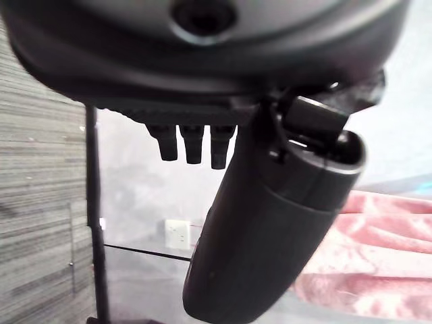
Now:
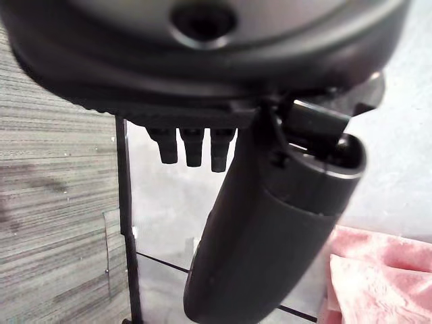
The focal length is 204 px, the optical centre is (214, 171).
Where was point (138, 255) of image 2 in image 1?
on the gripper
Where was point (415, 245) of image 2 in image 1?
out of view
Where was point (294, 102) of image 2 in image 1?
on the gripper
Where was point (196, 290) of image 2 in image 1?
on the gripper
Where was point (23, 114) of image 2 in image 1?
hidden
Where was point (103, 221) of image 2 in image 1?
on the gripper
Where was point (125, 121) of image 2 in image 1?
moved
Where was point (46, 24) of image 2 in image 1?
on the gripper
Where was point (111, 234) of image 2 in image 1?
on the gripper
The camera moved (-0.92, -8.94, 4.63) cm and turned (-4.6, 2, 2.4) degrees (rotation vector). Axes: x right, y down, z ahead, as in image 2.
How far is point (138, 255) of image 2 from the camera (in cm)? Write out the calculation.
Match in image 1: it moves with the camera, so can't triangulate
Depth ≈ 5.9 cm
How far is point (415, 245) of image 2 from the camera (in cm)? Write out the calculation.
Match in image 1: out of view, so can't triangulate
Depth ≈ 51.0 cm
